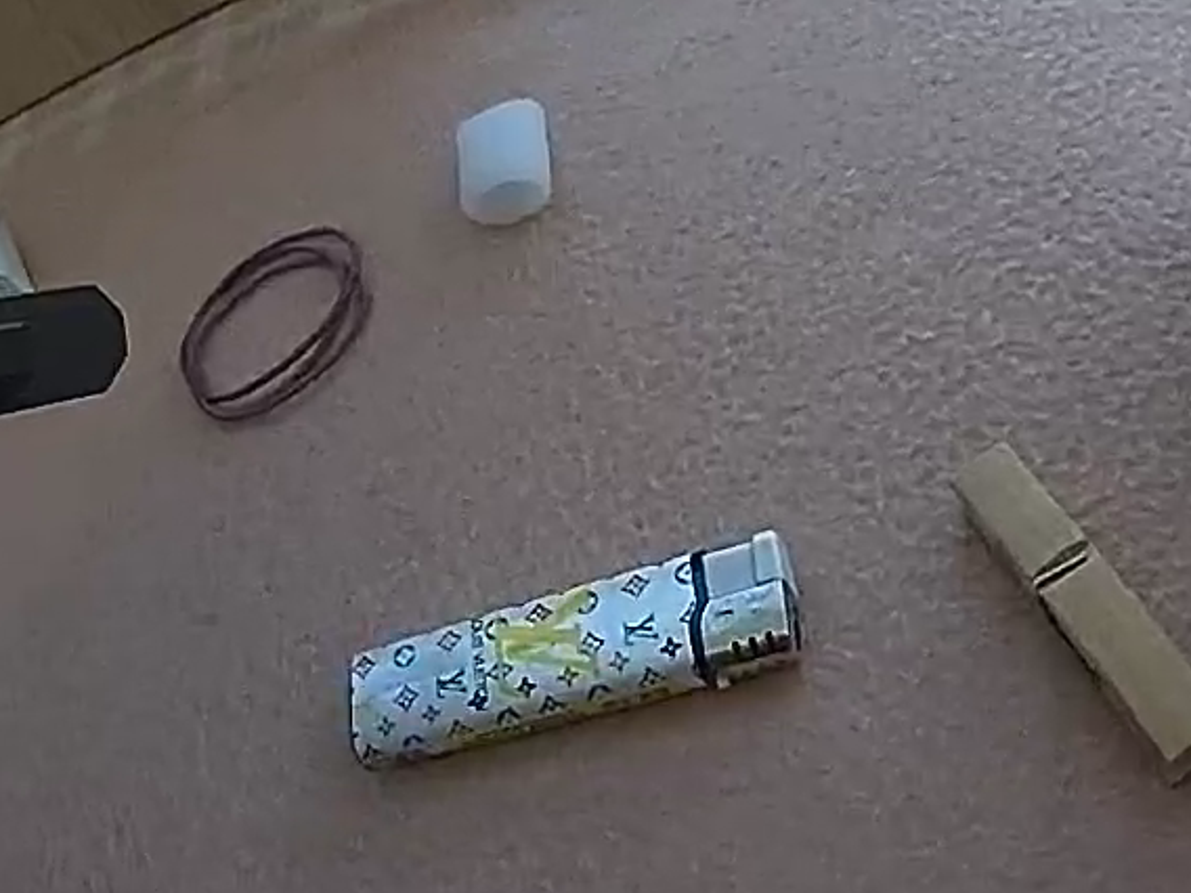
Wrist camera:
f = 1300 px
If the photo is revealed on screen with a downward wipe, which of the small white cap at x=502, y=147 or the white lighter at x=699, y=621 shows up first?
[A] the small white cap [B] the white lighter
=> A
From the camera's view, which side of the small white cap at x=502, y=147 faces away from the white lighter at x=699, y=621, right or left, so a sideways reach there won't hit the white lighter at x=699, y=621?
[A] left [B] right
=> A
Scanning the image like a line of Arabic text, which would you come to first, the white lighter at x=699, y=621 or the small white cap at x=502, y=147?
[A] the white lighter [B] the small white cap
=> A
Scrolling through this picture from its lower end, which of the white lighter at x=699, y=621 or the small white cap at x=502, y=147 do you come across first?
[A] the white lighter [B] the small white cap
=> A
